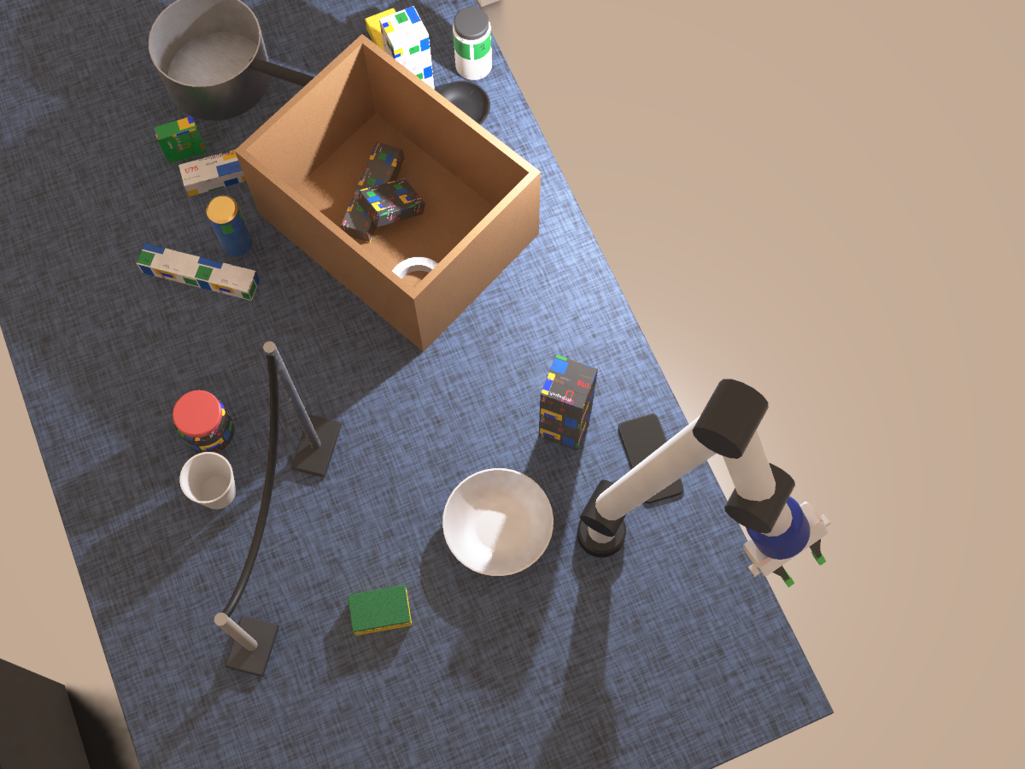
What is the distance between the camera and the box near 566,402? Roughly is fine. About 199 centimeters.
Next, the distance between the spot at pixel 180,86 and the sponge near 379,610. Roughly is fine. ~99 centimeters
Who is nearer to the camera, the spot at pixel 678,452 or the sponge near 379,610? The spot at pixel 678,452 sits closer.
